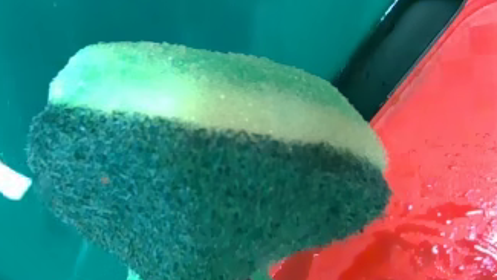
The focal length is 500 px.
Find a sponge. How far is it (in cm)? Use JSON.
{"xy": [207, 156], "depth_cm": 6.5}
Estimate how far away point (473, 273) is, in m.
0.23
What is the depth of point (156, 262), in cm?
7.1
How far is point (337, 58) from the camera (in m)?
0.21
